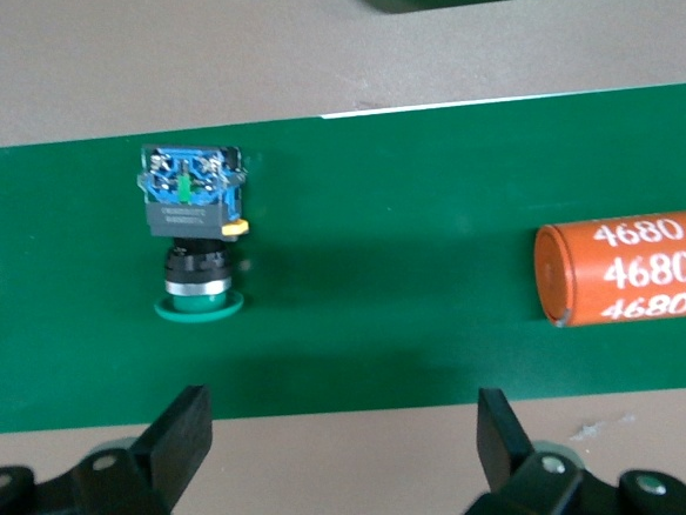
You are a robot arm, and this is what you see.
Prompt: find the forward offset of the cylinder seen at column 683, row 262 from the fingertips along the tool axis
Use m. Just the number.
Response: 0.017

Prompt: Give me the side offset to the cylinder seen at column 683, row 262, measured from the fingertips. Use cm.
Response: right: 13.0

